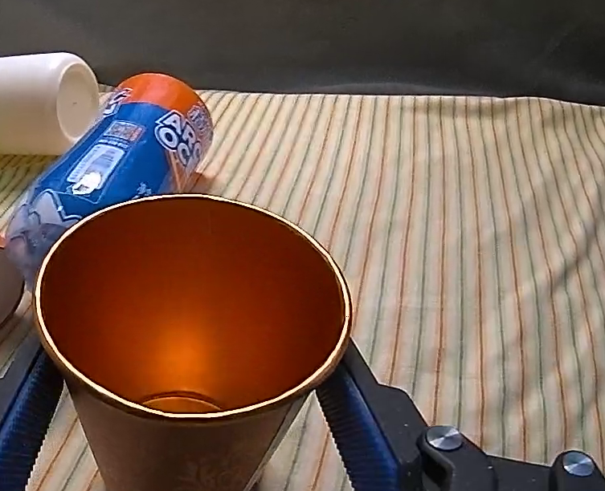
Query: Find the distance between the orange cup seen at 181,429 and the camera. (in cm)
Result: About 8.3 cm
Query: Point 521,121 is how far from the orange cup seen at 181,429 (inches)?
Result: About 11.9 in
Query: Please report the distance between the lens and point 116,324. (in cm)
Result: About 13.0 cm
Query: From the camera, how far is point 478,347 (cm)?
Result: About 19.4 cm
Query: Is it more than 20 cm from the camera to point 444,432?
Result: No
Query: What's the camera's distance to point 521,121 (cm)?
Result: About 30.6 cm
